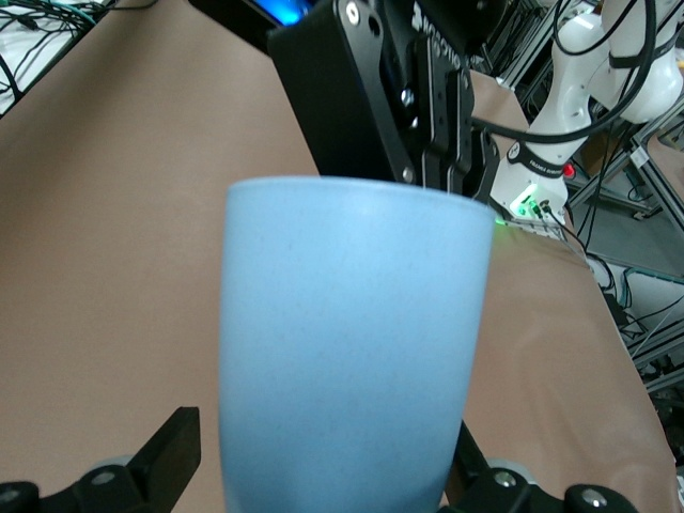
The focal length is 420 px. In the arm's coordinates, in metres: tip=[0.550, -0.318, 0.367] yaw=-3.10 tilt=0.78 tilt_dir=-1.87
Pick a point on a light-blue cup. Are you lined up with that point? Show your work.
Light-blue cup: pixel (355, 278)
Going straight down, the gripper lands at: (319, 417)
Offset right in the image: about -0.015 m, after correcting for the viewing angle (in raw pixels, the point is right of the landing spot)
Offset up in the image: about 0.006 m
Image right, in the arm's axes = (cos(yaw), sin(yaw)) = (cos(-3.10), sin(-3.10)) = (-0.999, -0.042)
Image up, in the arm's axes = (-sin(yaw), cos(yaw)) = (0.042, -0.999)
Move = offset right * image right + offset up * image up = -0.015 * (-0.999, -0.042) + 0.006 * (0.042, -0.999) = (0.015, -0.005) m
Target = tip + move = (0.550, -0.318) + (0.015, -0.005) = (0.565, -0.323) m
Distance to move = sqrt(0.015^2 + (-0.005)^2) = 0.016 m
Lined up (within 0.02 m)? 0.016 < 0.02, so yes
